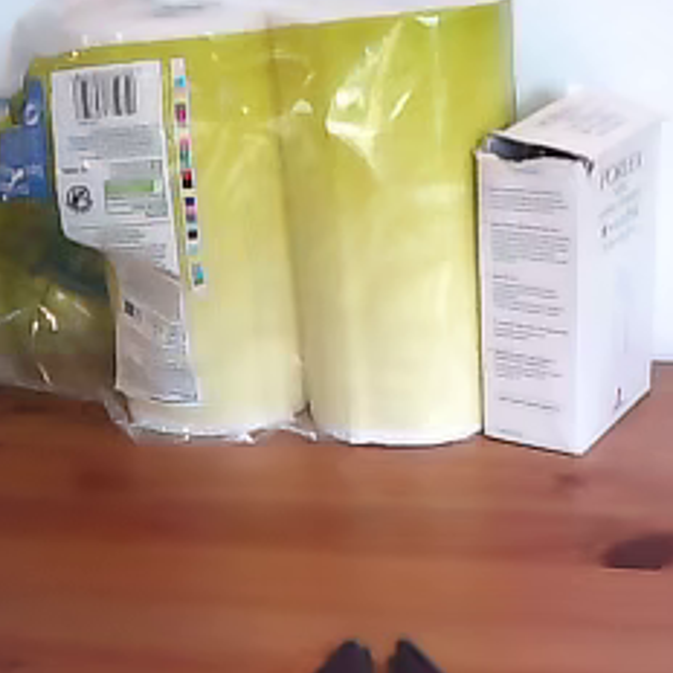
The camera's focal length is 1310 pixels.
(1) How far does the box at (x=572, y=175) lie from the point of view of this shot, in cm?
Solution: The box at (x=572, y=175) sits about 58.1 cm away.
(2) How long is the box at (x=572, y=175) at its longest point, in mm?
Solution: Roughly 173 mm at its longest.
